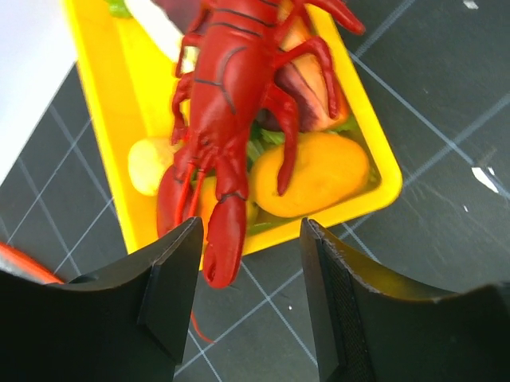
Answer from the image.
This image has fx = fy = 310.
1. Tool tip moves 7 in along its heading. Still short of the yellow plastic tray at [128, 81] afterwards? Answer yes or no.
Yes.
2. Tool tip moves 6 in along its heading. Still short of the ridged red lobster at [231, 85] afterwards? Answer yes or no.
No.
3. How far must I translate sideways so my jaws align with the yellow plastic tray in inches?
6 to the left
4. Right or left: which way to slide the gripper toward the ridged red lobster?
left
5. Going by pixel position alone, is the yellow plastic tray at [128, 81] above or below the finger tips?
Above.
